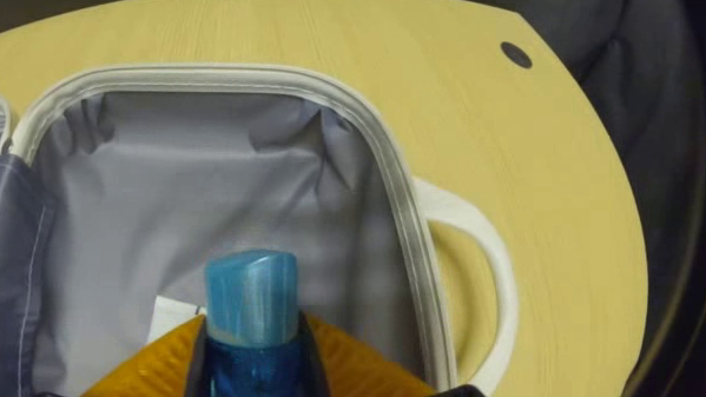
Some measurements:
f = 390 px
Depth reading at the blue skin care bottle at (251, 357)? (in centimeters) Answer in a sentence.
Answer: The z-distance from the camera to the blue skin care bottle at (251, 357) is 11.8cm.
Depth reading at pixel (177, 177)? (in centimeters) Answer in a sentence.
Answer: The z-distance from the camera to pixel (177, 177) is 25.1cm.
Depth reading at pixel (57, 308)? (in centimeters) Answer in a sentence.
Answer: The z-distance from the camera to pixel (57, 308) is 18.8cm.
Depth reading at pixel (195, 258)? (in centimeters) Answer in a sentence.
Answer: The z-distance from the camera to pixel (195, 258) is 23.1cm.
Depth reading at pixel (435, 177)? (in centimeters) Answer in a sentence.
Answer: The z-distance from the camera to pixel (435, 177) is 31.6cm.
